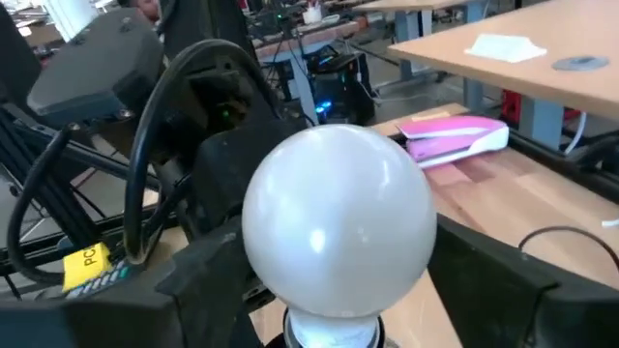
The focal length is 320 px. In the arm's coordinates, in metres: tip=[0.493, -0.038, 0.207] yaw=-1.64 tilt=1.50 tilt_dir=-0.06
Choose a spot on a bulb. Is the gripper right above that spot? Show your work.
Bulb: pixel (340, 213)
Spot straight below the gripper: below the picture
Offset right in the picture ≈ 0.003 m
Offset up in the picture ≈ -0.029 m, ignoring height (the point only appears above the landing spot because of the viewpoint)
Picture right, in the arm's axes = (cos(yaw), sin(yaw)) = (cos(-1.64), sin(-1.64)) = (-0.069, -0.998)
Picture up, in the arm's axes = (-sin(yaw), cos(yaw)) = (0.998, -0.069)
Move = offset right × picture right + offset up × picture up = 0.003 × (-0.069, -0.998) + (-0.029) × (0.998, -0.069) = (-0.029, -0.001) m
New position = tip + move = (0.493, -0.038) + (-0.029, -0.001) = (0.464, -0.039) m
Length of the move = √((-0.029)² + (-0.001)²) = 0.029 m
Lined up (within 0.02 m)? 0.029 ≥ 0.02, so no
